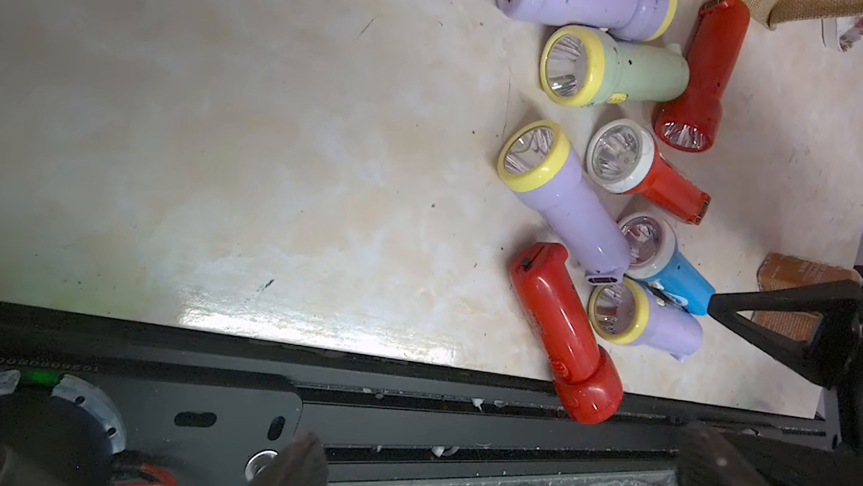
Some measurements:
[request] From the wrist camera's view, if the gripper slides left, is it moving toward or away from the red flashlight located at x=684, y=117?
[reply] Away from.
[request] Would moving the gripper right in the camera's view bring it closer to the red flashlight?
[reply] Yes.
